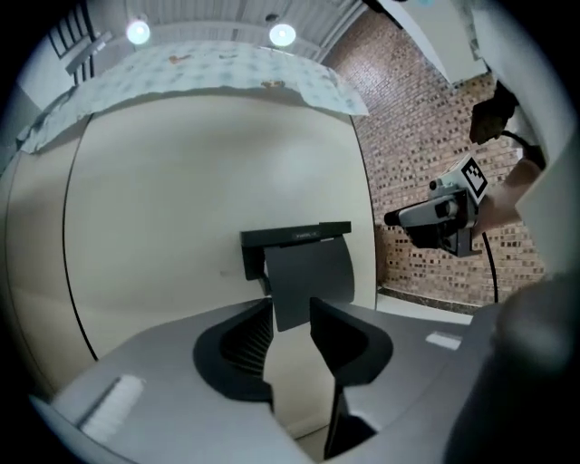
Seen from the camera, the spot at pixel <404, 176> lies at a depth of 4.6 feet.
Given the spot at pixel <247, 159> and the spot at pixel <394, 304>, the farther one from the lens is the spot at pixel <394, 304>.
The camera is separated from the spot at pixel <169, 215> by 0.7 feet.
The range from the camera to the spot at pixel <370, 160> is 6.0 feet.
Of the spot at pixel <344, 283> and the spot at pixel <388, 254>, the one nearer the lens is the spot at pixel <344, 283>.
